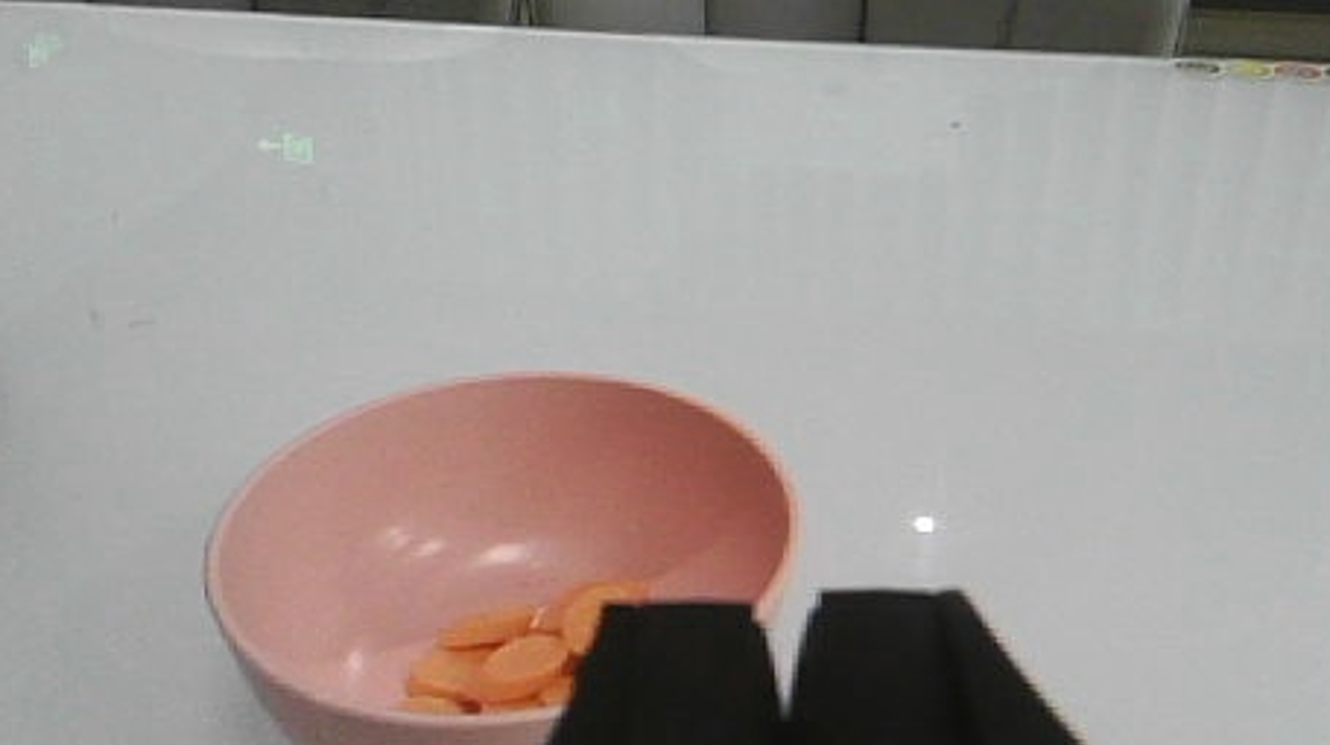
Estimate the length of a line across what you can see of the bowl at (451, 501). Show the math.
Actual size ≈ 13.2 cm
Opposite edges: (272, 716), (704, 405)
Size in the image = √((704 − 272)² + (716 − 405)²) = 532 px
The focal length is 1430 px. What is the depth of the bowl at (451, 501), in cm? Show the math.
Depth = focal length × actual size / size in the image = 1430 × 13.2 / 532 = 35.5 cm
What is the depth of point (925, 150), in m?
0.691
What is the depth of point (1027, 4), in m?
1.012
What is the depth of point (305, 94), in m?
0.752
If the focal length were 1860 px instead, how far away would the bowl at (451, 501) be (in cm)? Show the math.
Depth = focal length × actual size / size in the image = 1860 × 13.2 / 532 = 46.2 cm
